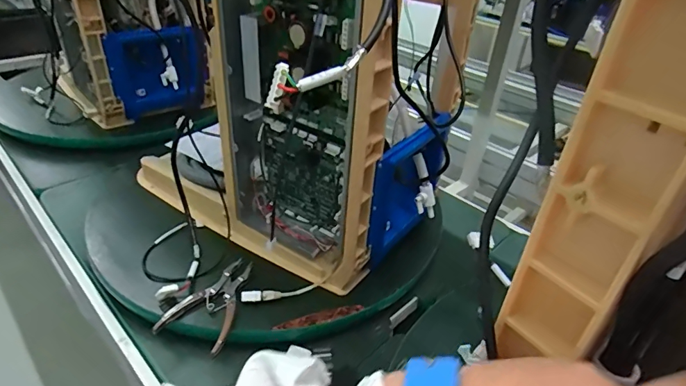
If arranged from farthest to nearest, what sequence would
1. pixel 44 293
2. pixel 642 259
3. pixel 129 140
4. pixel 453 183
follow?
pixel 44 293 → pixel 453 183 → pixel 129 140 → pixel 642 259

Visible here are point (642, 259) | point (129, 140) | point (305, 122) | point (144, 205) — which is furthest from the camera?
point (129, 140)

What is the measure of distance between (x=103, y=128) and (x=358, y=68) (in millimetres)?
893

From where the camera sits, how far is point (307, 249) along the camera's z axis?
0.744 metres

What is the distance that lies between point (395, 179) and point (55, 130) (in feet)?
3.138

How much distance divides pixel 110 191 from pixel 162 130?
0.883ft

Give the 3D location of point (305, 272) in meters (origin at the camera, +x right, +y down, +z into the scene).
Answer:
(-0.064, 0.135, 0.738)

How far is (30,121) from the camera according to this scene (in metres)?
1.171

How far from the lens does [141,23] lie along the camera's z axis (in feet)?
3.752

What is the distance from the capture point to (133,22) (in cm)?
112.2

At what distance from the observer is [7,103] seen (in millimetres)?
1226

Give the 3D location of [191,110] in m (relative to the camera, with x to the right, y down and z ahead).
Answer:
(-0.419, -0.230, 1.207)

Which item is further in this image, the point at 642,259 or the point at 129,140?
the point at 129,140

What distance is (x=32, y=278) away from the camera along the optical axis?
165.1 centimetres

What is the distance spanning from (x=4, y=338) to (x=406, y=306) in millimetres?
1685

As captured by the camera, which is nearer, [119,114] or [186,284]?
[186,284]

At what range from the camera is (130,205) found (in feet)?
2.881

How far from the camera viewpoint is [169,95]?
116.7 cm

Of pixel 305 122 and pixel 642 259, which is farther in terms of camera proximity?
pixel 305 122

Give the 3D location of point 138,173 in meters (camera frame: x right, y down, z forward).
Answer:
(-0.448, -0.043, 0.953)

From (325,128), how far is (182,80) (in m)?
0.675

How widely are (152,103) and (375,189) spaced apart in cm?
79.5

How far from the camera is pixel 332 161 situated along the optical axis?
0.664 metres
